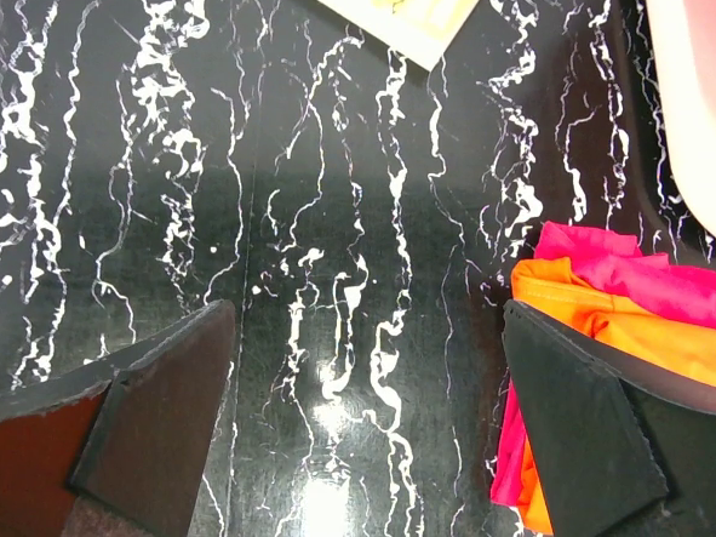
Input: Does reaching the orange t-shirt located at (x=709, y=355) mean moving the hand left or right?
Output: Looks like right.
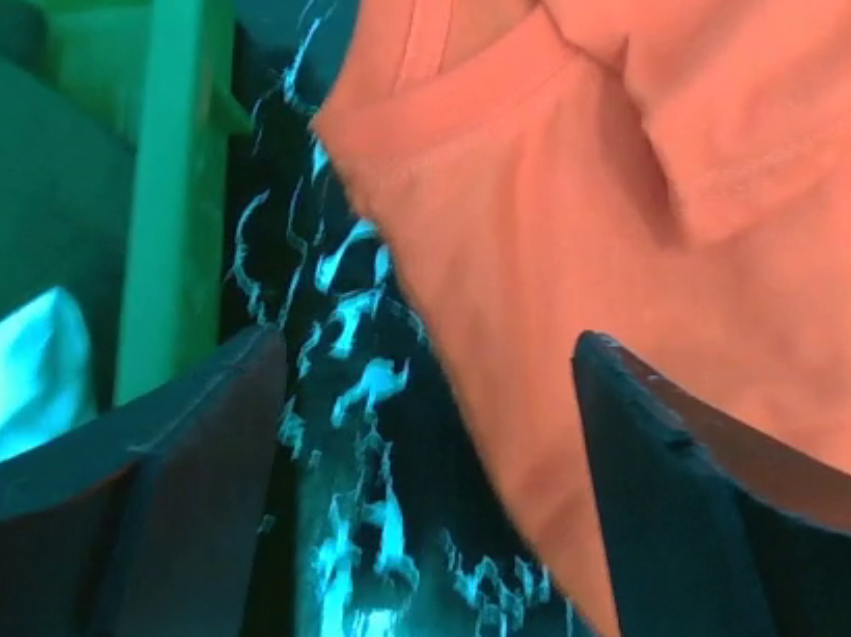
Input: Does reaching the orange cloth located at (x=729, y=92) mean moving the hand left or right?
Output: Looks like right.
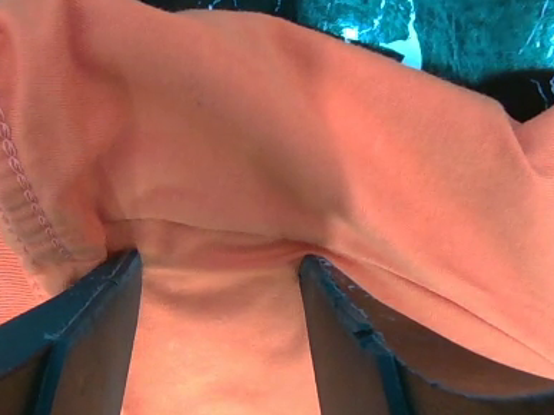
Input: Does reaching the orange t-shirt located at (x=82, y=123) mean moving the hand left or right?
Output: Looks like left.
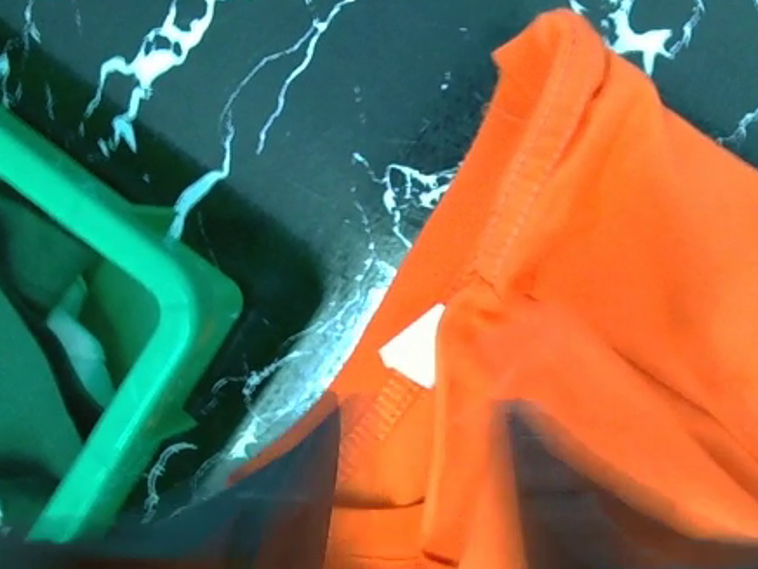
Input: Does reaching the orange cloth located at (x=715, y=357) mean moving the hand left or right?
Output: Looks like right.
